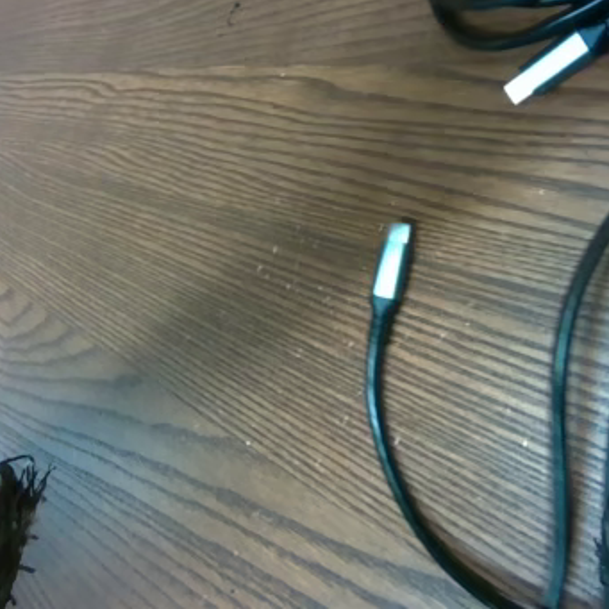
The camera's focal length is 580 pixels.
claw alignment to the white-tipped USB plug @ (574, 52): Right: 0.078 meters, then up: 0.062 meters
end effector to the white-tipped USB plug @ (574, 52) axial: 0.125 meters
